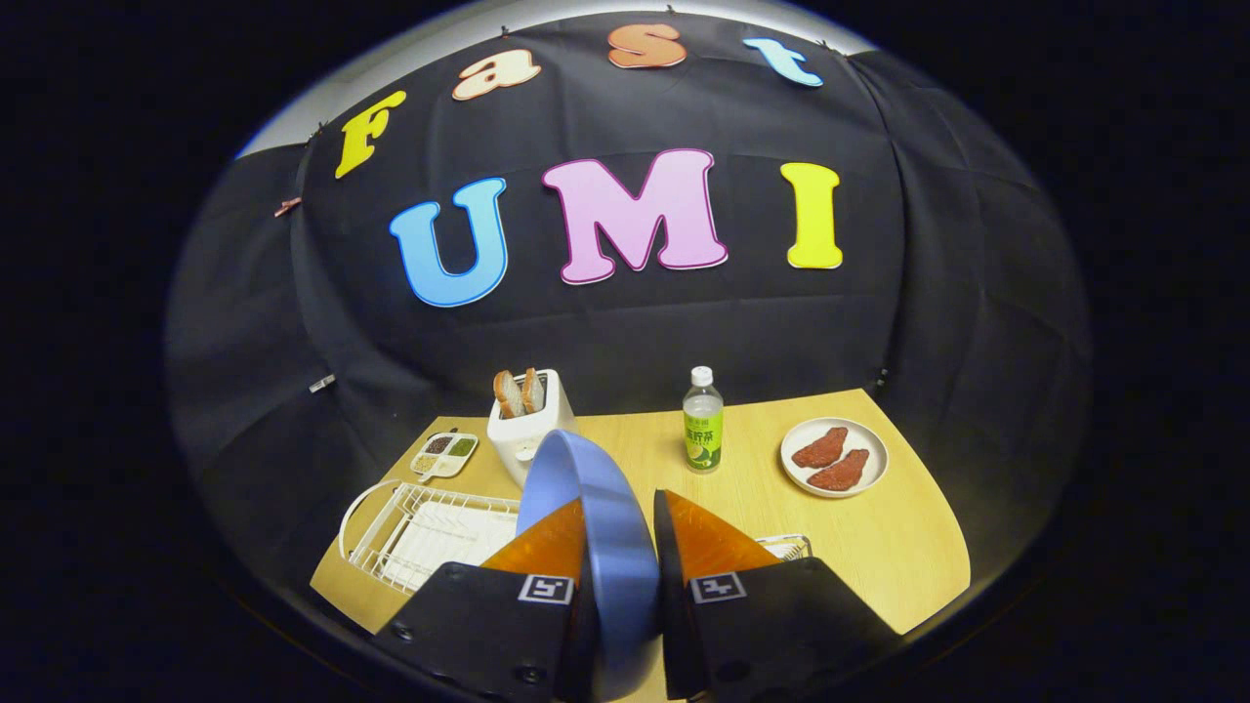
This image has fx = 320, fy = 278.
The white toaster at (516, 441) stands 18.3cm high.
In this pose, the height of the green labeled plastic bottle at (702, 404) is 21.3cm.
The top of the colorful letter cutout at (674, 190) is 59.3cm above the table.
